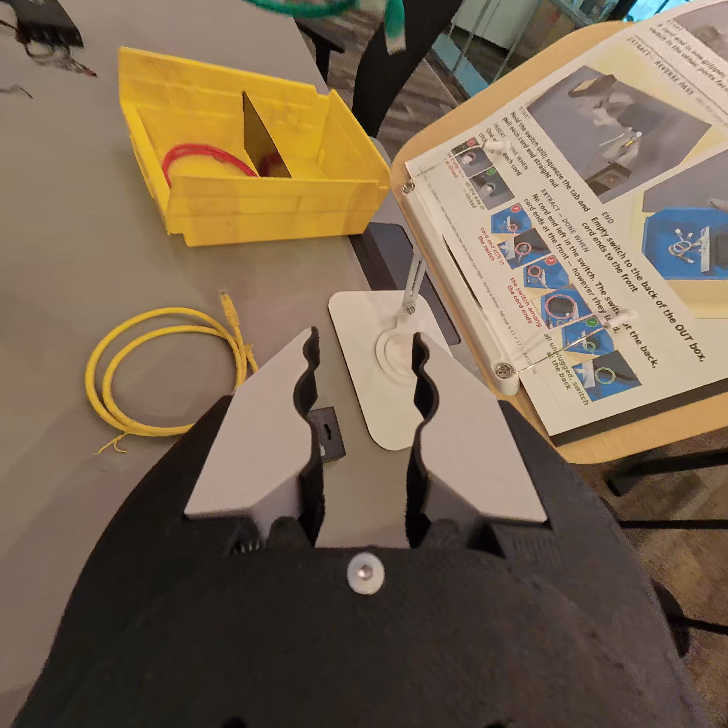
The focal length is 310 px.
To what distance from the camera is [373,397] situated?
1.219 feet

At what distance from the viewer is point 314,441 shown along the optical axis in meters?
0.078

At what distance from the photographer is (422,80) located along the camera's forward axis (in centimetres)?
305.0

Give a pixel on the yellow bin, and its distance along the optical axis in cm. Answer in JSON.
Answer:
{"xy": [275, 220], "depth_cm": 39.8}

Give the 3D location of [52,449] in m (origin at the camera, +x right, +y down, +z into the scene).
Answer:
(-0.252, 0.069, 0.247)

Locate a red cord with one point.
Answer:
(204, 155)

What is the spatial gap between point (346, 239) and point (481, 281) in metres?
0.302

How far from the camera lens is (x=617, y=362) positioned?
208 mm

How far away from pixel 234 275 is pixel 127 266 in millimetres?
109

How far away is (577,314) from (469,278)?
0.083 meters

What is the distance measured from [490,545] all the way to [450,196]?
0.296 m

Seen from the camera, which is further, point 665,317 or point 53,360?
point 53,360

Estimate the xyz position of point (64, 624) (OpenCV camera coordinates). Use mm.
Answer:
(-46, 40, 47)

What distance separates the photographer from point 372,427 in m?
0.353

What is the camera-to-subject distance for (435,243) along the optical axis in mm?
259

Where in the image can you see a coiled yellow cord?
[165, 366]

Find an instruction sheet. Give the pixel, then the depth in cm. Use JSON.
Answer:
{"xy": [590, 256], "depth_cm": 22.9}

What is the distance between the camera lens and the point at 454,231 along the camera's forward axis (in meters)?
0.269

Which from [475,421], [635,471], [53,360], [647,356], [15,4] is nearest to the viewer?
[475,421]

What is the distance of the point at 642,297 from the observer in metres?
0.211

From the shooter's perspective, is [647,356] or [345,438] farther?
[345,438]
